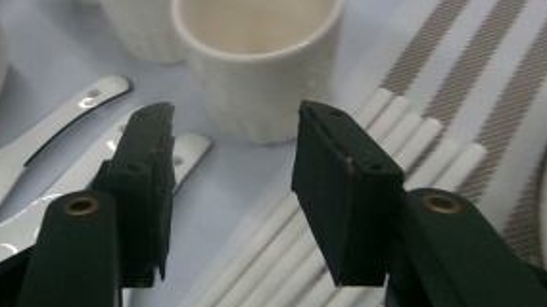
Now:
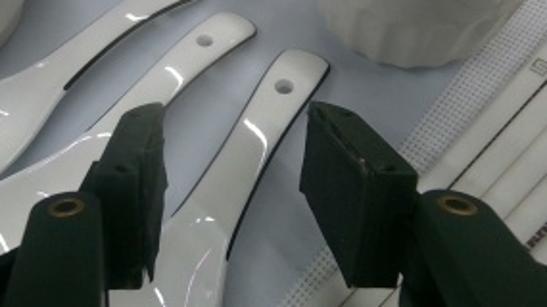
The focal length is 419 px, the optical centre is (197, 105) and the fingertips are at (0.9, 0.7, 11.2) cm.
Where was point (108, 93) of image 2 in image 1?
[58, 167]
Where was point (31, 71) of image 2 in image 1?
[1, 153]
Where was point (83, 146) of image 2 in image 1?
[38, 206]
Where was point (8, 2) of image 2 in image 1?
out of view
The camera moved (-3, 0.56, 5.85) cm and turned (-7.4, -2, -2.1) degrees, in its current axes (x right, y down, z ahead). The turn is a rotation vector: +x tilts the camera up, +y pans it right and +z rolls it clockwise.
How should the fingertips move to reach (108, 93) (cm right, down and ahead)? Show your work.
In image 1: (58, 167)
Lens distortion: small
Without the rotation = (58, 167) rotated by (7.4, 2, 2.1) degrees = (74, 107)
Parallax in x = 74 - 108 = -34 px
Pixels from centre = 74 - 197 = -123 px
Depth = (focal length * move right - pixels from centre * move ahead) / parallax = (419 * (-3) - (-123) * 5.85) / (-34) = (-1257 - (-719.55)) / (-34) = -537.45 / (-34) = 15.8 cm
Right of the camera = (x - centre x) * depth / focal length = (108 - 197) * 15.8 / 419 = -3.4 cm
Down from the camera = (y - centre y) * depth / focal length = (93 - 105) * 15.8 / 419 = -0.5 cm
Offset = (right, down, depth) - fingertips = (-3.4, -0.5, 15.8) - (0.9, 0.7, 11.2) = (-4.3, -1.2, 4.6) cm
Between the fingers? no
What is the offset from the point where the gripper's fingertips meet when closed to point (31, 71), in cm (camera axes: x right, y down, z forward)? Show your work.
In image 1: (1, 153)
Lens distortion: small
Without the rotation = (1, 153) rotated by (7.4, 2, 2.1) degrees = (19, 92)
Parallax in y = 92 - 71 = 21 px
Pixels from centre = 92 - 105 = -13 px
Depth = (focal length * move down - pixels from centre * move ahead) / parallax = (419 * 0.56 - (-13) * 5.85) / 21 = (234.64 - (-76.05)) / 21 = 310.69 / 21 = 14.8 cm
Right of the camera = (x - centre x) * depth / focal length = (31 - 197) * 14.8 / 419 = -5.9 cm
Down from the camera = (y - centre y) * depth / focal length = (71 - 105) * 14.8 / 419 = -1.2 cm
Offset = (right, down, depth) - fingertips = (-5.9, -1.2, 14.8) - (0.9, 0.7, 11.2) = (-6.8, -1.9, 3.6) cm
Between the fingers? no
